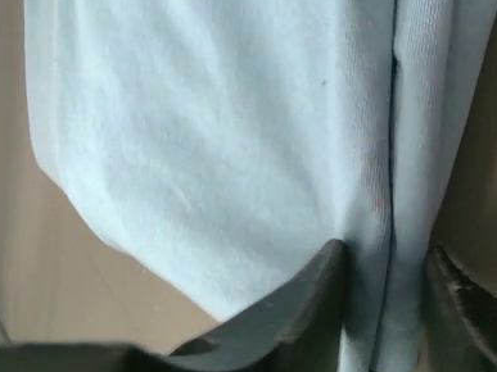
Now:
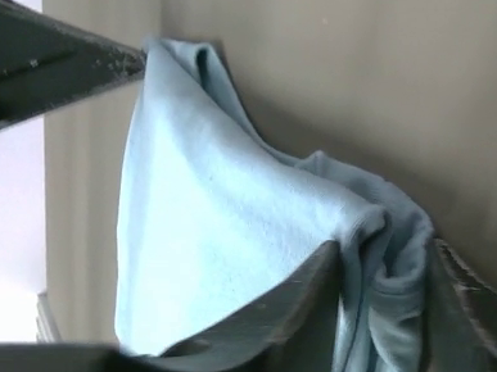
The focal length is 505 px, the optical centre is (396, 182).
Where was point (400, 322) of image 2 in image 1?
moved
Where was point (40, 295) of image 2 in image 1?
out of view
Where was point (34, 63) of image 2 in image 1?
out of view
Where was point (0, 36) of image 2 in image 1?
out of view
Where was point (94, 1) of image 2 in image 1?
out of view
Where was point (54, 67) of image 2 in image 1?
out of view
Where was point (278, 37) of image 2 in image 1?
out of view
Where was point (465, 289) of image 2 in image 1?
on the gripper
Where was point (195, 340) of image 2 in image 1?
on the gripper
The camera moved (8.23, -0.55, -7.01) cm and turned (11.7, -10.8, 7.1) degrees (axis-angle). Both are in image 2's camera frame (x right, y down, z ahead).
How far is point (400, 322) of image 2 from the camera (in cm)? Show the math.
In image 1: it moved, so can't triangulate
Estimated depth: about 14.1 cm
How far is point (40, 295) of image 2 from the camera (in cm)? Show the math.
In image 1: out of view, so can't triangulate
Estimated depth: about 77.4 cm
